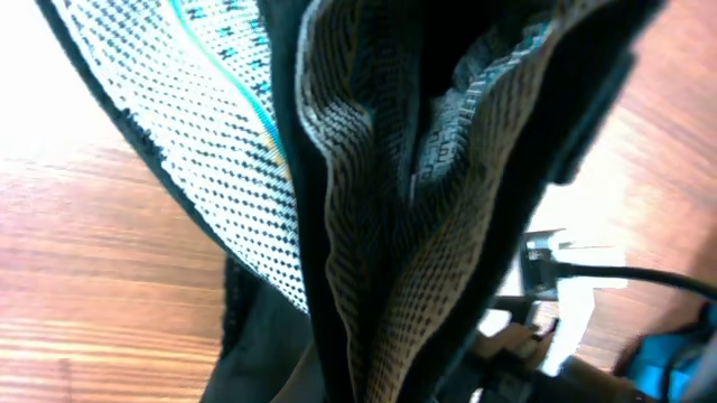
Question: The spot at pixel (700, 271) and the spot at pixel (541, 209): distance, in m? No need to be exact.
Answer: 0.29 m

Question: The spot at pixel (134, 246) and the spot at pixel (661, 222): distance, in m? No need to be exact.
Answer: 0.50 m

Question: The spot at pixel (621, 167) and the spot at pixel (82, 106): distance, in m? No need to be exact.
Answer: 0.43 m

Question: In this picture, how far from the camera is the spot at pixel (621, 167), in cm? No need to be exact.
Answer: 35 cm

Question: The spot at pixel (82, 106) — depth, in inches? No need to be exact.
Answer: 8 in

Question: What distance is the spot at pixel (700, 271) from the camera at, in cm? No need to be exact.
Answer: 44 cm

